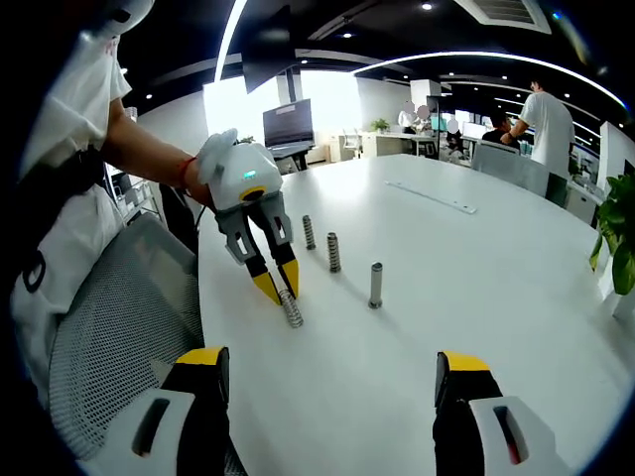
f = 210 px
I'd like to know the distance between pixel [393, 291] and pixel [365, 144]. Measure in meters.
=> about 4.328 meters
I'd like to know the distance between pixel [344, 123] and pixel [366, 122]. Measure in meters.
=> about 0.635 meters
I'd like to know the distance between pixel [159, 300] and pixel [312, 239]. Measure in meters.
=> about 0.263 meters
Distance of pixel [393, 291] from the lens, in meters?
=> about 0.255 meters
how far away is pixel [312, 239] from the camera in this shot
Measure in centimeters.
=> about 34.6 centimeters
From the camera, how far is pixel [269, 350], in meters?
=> about 0.199 meters
